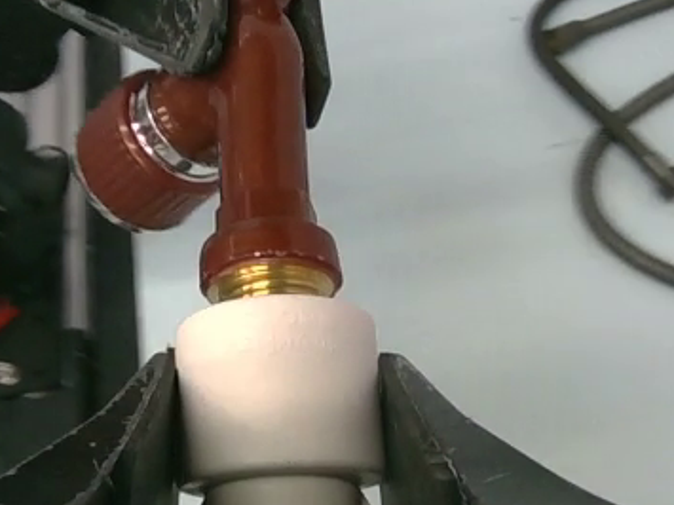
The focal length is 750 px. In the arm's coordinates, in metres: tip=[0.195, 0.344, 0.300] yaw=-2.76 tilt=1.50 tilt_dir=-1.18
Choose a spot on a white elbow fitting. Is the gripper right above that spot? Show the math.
White elbow fitting: at (276, 369)
Spot straight below the gripper: (285, 368)
Gap right in the picture ≈ 0.002 m
Gap up in the picture ≈ -0.015 m
Picture right, in the arm's axes = (cos(yaw), sin(yaw)) = (cos(-2.76), sin(-2.76)) = (-0.928, -0.372)
Picture up, in the arm's axes = (-sin(yaw), cos(yaw)) = (0.372, -0.928)
Move = gap right * picture right + gap up * picture up = 0.002 * (-0.928, -0.372) + (-0.015) * (0.372, -0.928) = (-0.007, 0.013) m
New position = tip + move = (0.195, 0.344) + (-0.007, 0.013) = (0.188, 0.357) m
Distance to move = sqrt((-0.007)^2 + 0.013^2) = 0.015 m
Lined up (within 0.02 m)? 0.015 < 0.02, so yes
